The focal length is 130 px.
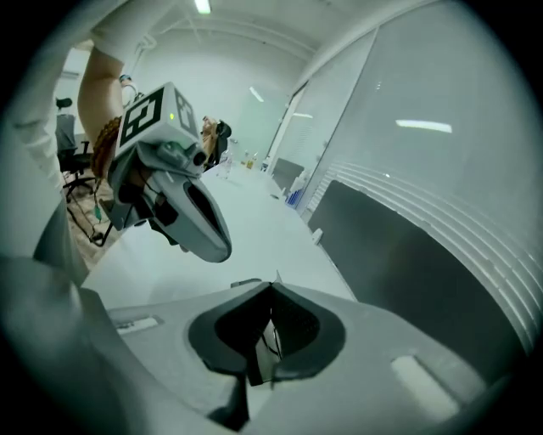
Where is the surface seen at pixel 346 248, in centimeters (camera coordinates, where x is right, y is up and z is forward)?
(22.4, -9.2, 34.7)

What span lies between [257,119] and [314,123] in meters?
1.831

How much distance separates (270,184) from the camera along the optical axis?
107.4 centimetres

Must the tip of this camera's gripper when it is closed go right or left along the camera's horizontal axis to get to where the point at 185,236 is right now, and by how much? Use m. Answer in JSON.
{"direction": "left", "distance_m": 0.065}

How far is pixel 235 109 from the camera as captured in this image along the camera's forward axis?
1962 mm

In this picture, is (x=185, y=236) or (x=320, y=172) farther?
(x=320, y=172)

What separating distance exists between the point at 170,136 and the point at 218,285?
0.754 feet

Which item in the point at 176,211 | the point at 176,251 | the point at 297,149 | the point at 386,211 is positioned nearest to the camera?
the point at 176,211

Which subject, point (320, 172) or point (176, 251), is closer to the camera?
point (176, 251)

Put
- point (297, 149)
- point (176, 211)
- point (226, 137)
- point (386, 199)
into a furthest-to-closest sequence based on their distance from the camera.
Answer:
1. point (226, 137)
2. point (297, 149)
3. point (386, 199)
4. point (176, 211)

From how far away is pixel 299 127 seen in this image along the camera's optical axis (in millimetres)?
1094

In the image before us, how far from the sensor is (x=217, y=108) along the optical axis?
190.9cm

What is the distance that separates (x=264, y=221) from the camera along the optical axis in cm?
48.3

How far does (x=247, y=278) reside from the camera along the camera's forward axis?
244mm

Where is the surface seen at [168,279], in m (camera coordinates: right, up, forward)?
(-0.175, -0.104, 0.171)

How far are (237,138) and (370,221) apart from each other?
8.752 feet

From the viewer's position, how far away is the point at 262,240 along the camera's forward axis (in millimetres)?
377

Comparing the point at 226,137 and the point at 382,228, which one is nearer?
the point at 382,228

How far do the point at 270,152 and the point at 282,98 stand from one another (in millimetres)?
1129

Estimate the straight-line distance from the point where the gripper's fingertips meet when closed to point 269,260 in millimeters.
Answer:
214

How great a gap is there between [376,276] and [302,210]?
19.14 inches

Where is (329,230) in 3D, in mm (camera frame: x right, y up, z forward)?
(207, -46, 436)

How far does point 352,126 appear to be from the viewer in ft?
1.540

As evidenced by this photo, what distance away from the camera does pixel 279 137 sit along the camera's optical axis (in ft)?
6.272

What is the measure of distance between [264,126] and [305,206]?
231.0 cm

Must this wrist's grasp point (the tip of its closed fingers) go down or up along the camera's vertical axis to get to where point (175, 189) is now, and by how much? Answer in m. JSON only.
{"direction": "up", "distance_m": 0.077}

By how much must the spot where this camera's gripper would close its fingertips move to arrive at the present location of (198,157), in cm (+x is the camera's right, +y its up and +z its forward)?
(-8.1, 12.5, 2.6)
